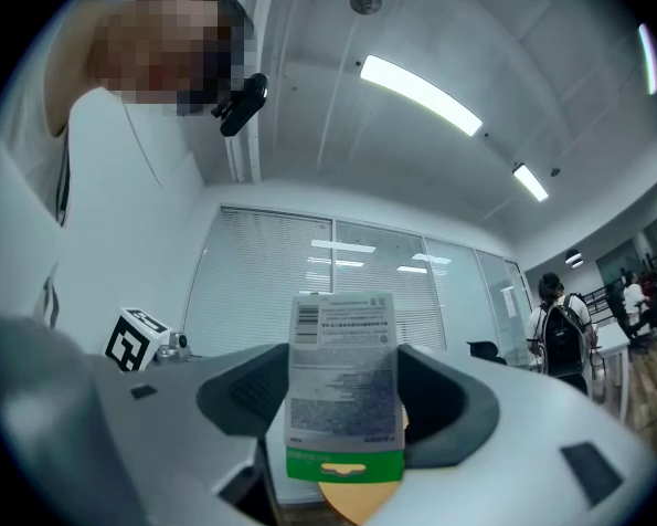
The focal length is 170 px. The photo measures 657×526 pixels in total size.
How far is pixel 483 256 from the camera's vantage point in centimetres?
205.8

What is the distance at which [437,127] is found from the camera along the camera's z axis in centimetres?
163.8

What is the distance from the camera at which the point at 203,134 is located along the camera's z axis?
4.139 ft

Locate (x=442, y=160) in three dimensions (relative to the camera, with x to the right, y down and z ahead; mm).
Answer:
(1772, -1627, 2060)

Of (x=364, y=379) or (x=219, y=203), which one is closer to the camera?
(x=364, y=379)

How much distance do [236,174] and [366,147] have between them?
5.723 ft

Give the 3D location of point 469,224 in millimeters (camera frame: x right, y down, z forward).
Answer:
(2439, -671, 2306)

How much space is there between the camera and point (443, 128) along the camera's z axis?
1.633 m

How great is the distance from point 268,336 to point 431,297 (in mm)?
1527

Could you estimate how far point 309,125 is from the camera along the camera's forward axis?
179.5 cm

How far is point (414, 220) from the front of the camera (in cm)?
192.5

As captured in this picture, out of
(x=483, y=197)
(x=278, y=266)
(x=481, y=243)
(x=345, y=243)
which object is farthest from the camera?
(x=483, y=197)

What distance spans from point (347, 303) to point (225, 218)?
5.362ft

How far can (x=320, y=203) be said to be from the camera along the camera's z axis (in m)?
1.680

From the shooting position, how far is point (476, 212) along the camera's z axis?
259.7 centimetres

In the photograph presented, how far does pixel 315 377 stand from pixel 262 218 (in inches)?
61.55

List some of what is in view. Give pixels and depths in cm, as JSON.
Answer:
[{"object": "barcode", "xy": [307, 323], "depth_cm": 10.7}]

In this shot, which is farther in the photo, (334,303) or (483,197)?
(483,197)
